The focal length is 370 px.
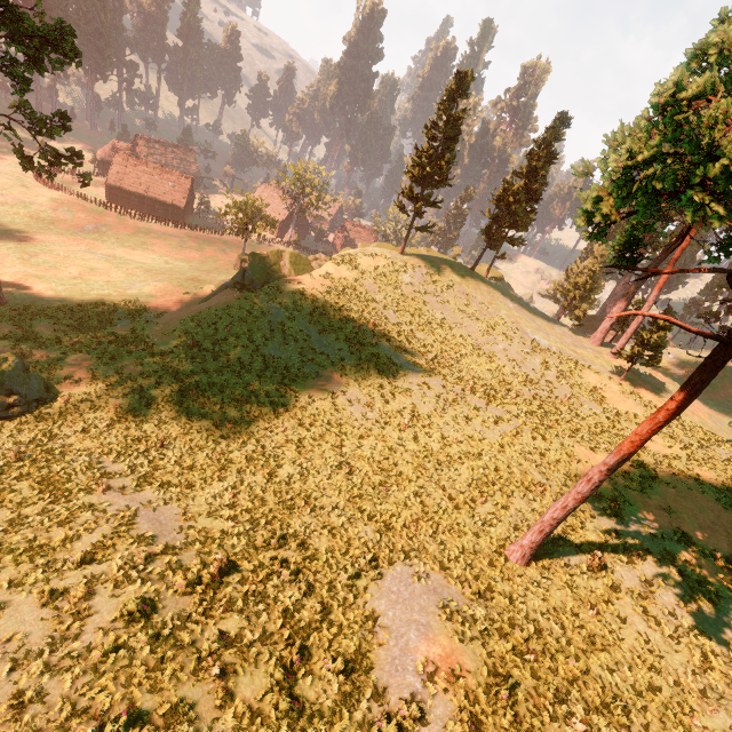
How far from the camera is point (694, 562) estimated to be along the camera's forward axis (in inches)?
582

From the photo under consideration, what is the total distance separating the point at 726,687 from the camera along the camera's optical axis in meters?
10.8

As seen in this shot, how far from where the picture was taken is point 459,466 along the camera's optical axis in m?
18.1

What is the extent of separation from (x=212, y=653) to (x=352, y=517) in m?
6.90

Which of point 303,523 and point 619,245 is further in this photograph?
point 303,523

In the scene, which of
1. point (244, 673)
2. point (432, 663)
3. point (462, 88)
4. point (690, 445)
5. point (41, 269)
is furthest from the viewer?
point (41, 269)

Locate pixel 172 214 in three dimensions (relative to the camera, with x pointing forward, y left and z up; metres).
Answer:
(67.25, 35.62, 27.85)

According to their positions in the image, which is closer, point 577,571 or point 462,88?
point 577,571

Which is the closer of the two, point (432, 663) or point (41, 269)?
point (432, 663)

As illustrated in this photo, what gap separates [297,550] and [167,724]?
5999mm

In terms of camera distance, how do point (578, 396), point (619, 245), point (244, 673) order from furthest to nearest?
point (578, 396) > point (619, 245) > point (244, 673)

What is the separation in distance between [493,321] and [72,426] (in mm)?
33406

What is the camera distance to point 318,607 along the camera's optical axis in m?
10.9

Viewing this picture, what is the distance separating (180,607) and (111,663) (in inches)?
72.5

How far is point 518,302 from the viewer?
148 ft

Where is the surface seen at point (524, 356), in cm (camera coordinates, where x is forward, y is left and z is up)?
(3284, -1422, 87)

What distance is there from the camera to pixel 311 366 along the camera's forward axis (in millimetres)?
24281

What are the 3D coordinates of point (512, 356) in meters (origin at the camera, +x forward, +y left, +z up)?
(32.53, -13.06, 0.86)

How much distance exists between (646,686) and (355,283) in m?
30.8

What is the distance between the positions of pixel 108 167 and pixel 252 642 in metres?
89.0

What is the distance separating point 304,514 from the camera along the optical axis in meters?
15.0

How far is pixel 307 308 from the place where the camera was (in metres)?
28.1

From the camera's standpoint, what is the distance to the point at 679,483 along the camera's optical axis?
2017cm
